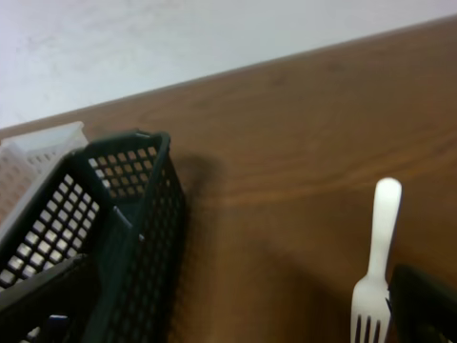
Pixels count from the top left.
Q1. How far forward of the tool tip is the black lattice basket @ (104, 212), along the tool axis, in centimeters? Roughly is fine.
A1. Close to 24 centimeters.

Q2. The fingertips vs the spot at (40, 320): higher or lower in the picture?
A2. In the picture, the fingertips appear higher than the spot at (40, 320).

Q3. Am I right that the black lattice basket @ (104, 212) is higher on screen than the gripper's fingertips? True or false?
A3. True.

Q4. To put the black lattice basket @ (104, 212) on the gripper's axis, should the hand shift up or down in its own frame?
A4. You'd move down.

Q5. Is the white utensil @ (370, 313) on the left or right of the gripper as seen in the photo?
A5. From what I can see, right.

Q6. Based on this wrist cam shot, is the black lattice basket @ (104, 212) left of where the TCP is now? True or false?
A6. true

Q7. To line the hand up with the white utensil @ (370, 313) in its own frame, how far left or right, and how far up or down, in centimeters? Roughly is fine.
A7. Shift 9 centimeters right and 11 centimeters down.

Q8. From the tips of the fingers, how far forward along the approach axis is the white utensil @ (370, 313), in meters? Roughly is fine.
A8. 0.09 meters more.

